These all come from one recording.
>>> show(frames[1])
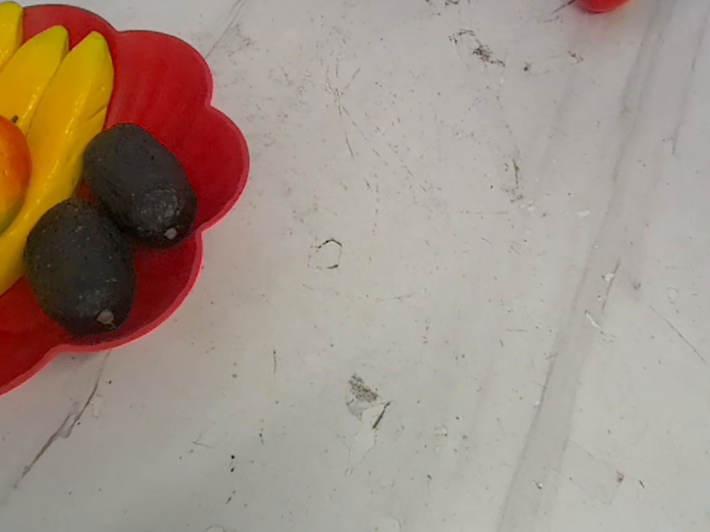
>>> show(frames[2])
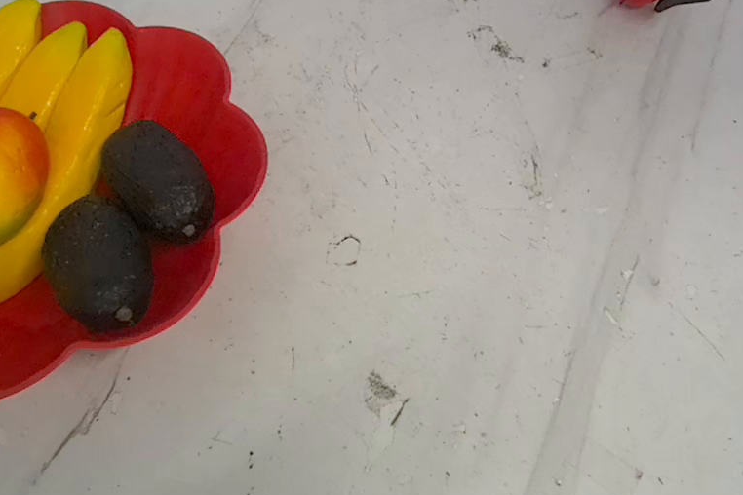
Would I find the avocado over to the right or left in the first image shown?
left
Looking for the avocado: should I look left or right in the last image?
left
